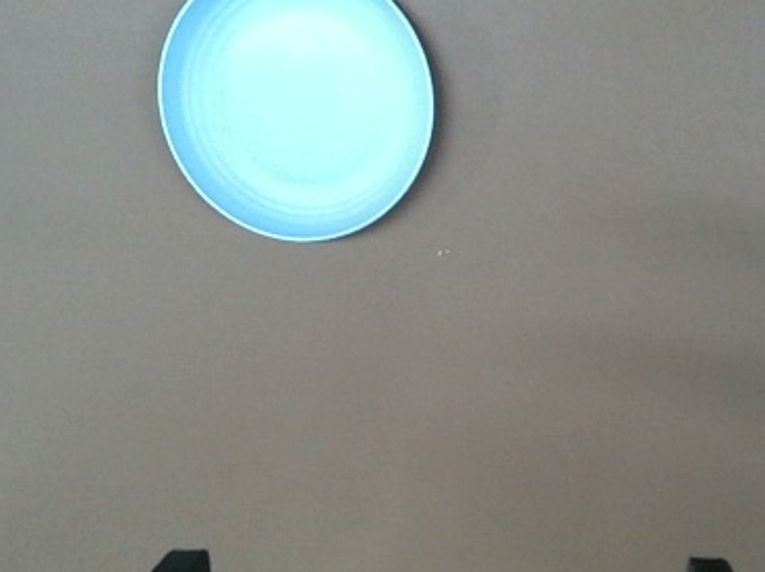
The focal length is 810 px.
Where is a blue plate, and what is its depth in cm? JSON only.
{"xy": [293, 79], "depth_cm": 58.2}
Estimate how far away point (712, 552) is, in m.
0.674
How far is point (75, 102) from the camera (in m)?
0.603
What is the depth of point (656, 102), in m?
0.579
